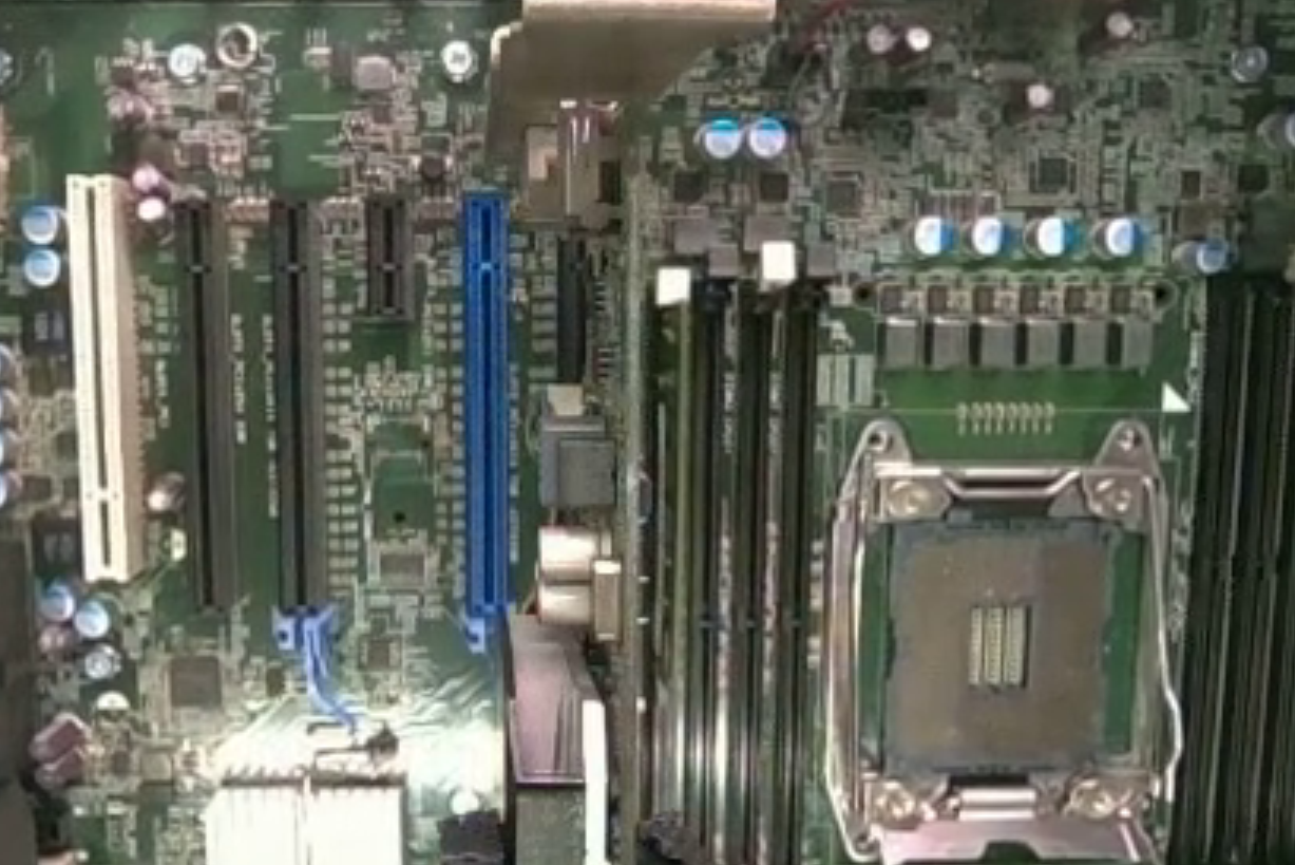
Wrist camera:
Compared with 100 millimeters, is the CPU socket wider? Return a boolean.
False

In image coordinates, must the motherboard at x=922, y=381 move up or down to reach the CPU socket?
Down

which direction does the motherboard at x=922, y=381 have to move sideways to be centered in the pic?
Left

